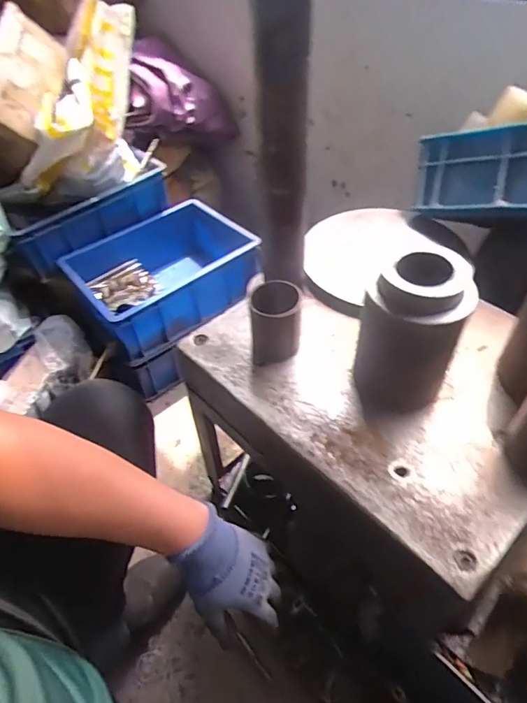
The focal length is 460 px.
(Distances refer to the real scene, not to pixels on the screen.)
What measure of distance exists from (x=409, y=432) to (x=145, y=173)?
93.9 cm

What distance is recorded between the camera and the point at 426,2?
32.49 inches

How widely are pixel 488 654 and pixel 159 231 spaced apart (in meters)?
1.07

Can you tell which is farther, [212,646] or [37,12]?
[37,12]

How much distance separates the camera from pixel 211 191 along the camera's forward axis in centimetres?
149.8

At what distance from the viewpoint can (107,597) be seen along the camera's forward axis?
0.74 meters

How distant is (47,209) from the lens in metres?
1.12

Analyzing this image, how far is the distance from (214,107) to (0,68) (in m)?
0.51

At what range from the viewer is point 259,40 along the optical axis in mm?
459

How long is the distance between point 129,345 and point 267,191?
21.63 inches

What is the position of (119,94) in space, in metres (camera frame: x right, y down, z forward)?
(-0.304, -0.543, 0.974)

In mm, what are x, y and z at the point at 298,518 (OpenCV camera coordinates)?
(69, 328, 902)

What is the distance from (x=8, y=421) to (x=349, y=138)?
41.42 inches

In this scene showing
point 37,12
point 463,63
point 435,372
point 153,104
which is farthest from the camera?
point 37,12

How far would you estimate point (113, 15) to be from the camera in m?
0.95

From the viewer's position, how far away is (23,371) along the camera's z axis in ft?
3.58

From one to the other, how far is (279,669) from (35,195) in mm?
1092

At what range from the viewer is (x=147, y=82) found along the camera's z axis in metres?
1.14

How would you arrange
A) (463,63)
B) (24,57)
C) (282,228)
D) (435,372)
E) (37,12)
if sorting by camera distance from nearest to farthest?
(435,372)
(282,228)
(463,63)
(24,57)
(37,12)

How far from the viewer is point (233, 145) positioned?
1401mm

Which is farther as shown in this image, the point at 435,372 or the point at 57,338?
the point at 57,338

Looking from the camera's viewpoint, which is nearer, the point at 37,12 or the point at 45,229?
the point at 45,229

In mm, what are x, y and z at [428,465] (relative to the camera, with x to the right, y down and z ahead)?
(184, 127, 515)
